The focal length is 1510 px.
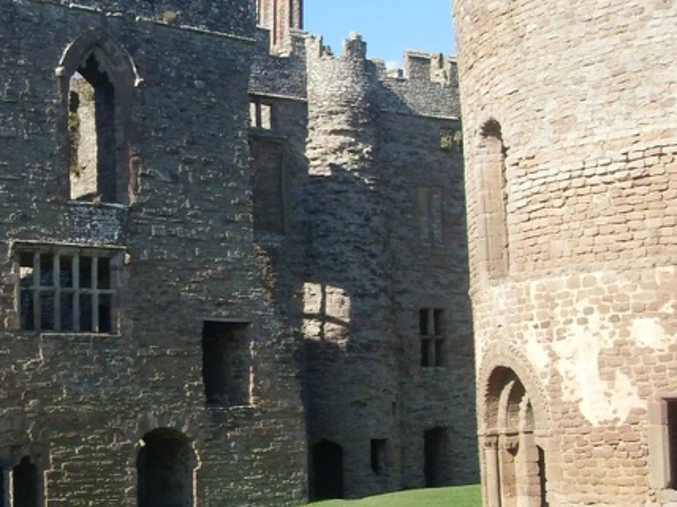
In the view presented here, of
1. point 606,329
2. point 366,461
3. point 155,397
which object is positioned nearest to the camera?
point 606,329

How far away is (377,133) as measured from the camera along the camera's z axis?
34.4 metres

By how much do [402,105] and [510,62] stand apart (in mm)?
17853

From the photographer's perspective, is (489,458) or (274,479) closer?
(489,458)

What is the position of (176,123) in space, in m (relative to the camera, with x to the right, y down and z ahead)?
(-2.84, -2.27, 26.44)

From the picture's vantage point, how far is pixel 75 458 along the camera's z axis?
958 inches

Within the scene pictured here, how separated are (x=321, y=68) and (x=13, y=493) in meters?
13.7

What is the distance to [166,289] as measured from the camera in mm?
25951

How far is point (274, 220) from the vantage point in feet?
108

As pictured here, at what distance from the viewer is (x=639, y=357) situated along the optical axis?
53.7 ft

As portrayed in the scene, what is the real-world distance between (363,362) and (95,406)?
29.9 ft

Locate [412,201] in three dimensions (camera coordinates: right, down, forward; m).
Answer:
(1.73, -1.23, 35.69)

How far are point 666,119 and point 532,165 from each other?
1.78 meters

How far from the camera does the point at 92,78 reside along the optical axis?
2599 cm

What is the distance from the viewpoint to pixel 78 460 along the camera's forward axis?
24.4 metres

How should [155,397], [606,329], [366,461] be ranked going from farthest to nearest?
[366,461]
[155,397]
[606,329]

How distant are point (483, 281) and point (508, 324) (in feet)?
2.81

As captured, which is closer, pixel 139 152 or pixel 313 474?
pixel 139 152

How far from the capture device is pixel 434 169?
36.3 metres

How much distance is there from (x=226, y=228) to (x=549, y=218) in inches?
417

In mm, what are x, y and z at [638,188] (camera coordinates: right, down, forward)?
(3246, -701, 16507)

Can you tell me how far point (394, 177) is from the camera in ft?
116

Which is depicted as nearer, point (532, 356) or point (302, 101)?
point (532, 356)
